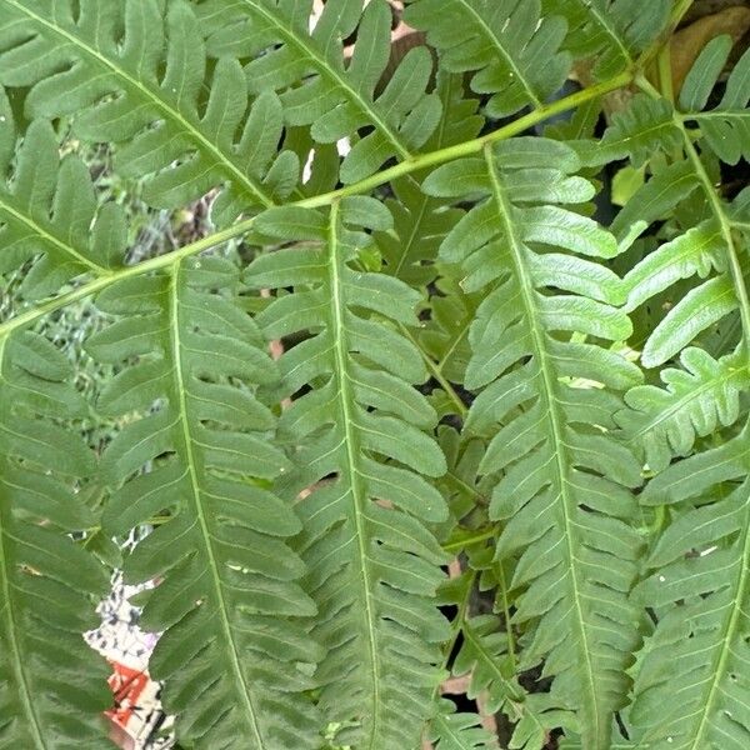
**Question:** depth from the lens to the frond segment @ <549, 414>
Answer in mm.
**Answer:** Looks like 302 millimetres.

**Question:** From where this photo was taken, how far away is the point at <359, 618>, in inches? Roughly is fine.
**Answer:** 12 inches from the camera.

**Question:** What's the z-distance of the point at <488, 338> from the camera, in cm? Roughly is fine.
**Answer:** Estimated at 30 centimetres.

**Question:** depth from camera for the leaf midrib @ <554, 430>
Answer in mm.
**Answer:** Around 302 millimetres.

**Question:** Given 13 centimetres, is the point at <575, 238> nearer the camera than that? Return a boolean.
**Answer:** false

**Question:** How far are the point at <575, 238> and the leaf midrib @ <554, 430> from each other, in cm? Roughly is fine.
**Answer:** approx 4 centimetres

